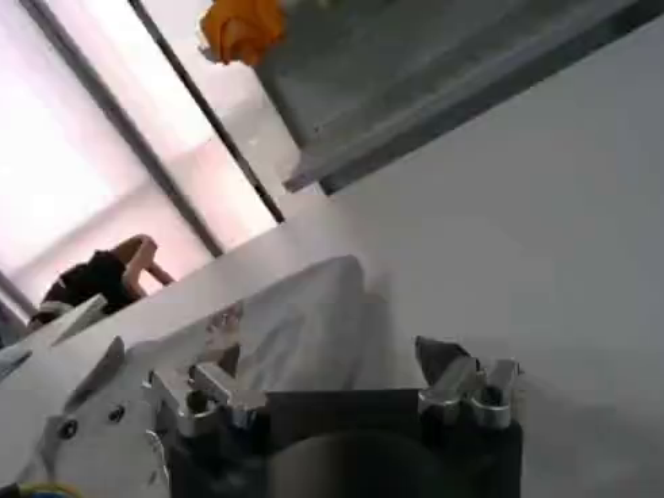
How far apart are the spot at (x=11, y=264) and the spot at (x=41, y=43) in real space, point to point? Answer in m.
1.196 meters.
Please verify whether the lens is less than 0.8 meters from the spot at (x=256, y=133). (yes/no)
No.
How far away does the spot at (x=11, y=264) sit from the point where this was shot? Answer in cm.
227.5 centimeters.
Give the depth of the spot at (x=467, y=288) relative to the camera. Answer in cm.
26.4 centimeters.
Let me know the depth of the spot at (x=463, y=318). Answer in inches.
9.6 inches.
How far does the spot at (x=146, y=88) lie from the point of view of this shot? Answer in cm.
172.7 centimeters.
